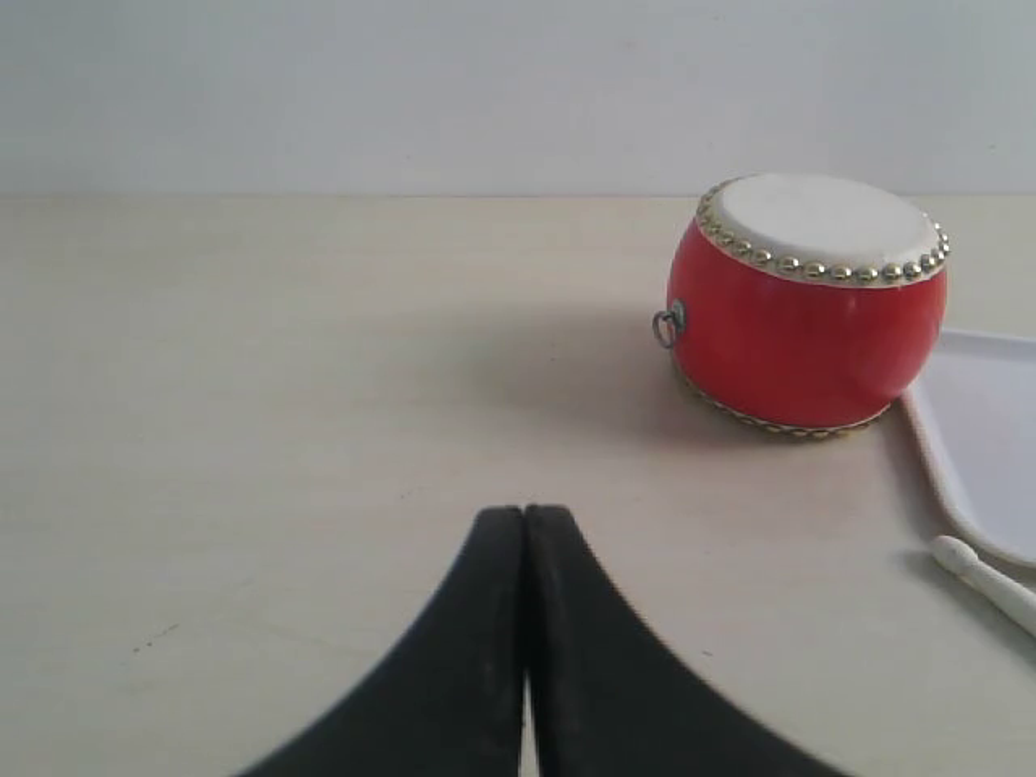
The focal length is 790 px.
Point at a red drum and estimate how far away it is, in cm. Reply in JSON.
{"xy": [810, 309], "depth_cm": 37.2}
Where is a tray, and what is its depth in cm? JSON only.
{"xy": [991, 462], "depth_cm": 40.9}
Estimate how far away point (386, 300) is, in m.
0.530
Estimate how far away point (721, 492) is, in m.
0.387
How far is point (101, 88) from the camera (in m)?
0.609
